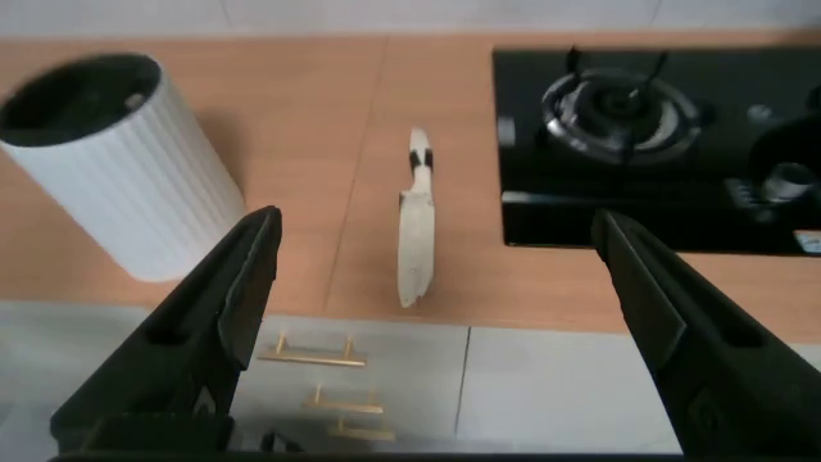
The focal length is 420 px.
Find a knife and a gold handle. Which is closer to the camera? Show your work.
Knife: at (417, 217), depth ~ 49.4 cm
Gold handle: at (347, 359), depth ~ 54.9 cm
Compare the depths: 49.4 < 54.9
Answer: knife
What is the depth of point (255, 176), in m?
0.56
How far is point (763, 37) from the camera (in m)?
0.70
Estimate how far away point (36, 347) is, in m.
0.70
